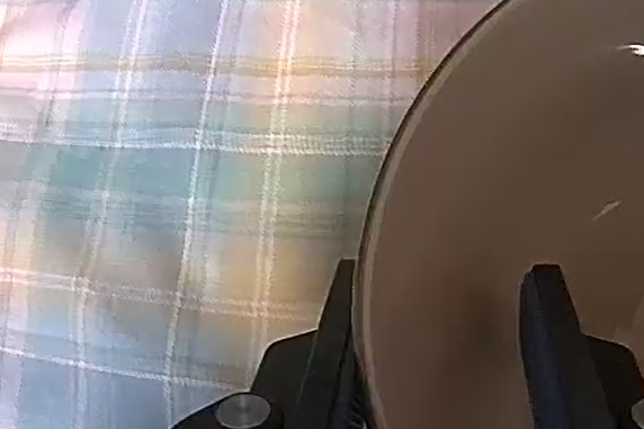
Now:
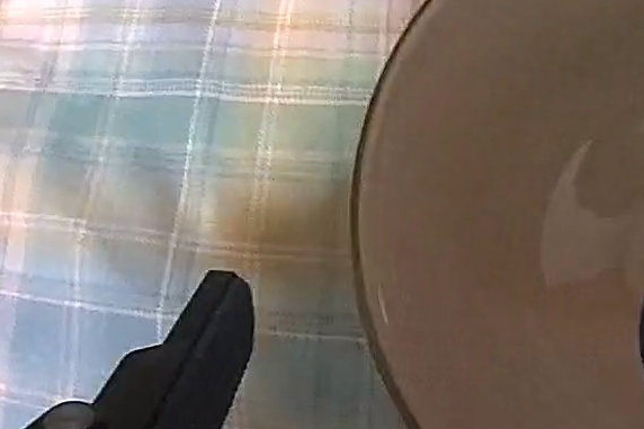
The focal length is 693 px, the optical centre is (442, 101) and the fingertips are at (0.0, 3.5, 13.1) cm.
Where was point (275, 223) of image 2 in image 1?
[281, 281]
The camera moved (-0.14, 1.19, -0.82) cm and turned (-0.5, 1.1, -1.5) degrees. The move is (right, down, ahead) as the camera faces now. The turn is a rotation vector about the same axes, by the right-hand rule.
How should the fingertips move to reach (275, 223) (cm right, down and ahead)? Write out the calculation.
Match in image 1: (281, 281)
Lens distortion: small
With the camera's turn undone = (281, 281) rotated by (0.5, -1.1, 1.5) degrees = (263, 271)
Parallax in y = 271 - 223 = 48 px
Pixels from centre = 271 - 101 = 170 px
Depth = (focal length * move down - pixels from centre * move ahead) / parallax = (693 * 1.19 - 170 * (-0.82)) / 48 = (824.67 - (-139.4)) / 48 = 964.07 / 48 = 20.1 cm
Right of the camera: about -5.0 cm
Down from the camera: about 3.6 cm
Offset = (right, down, depth) - fingertips = (-5.0, 3.6, 20.1) - (0.0, 3.5, 13.1) = (-5.0, 0.1, 7.0) cm
Is that point where the fingertips would close? no
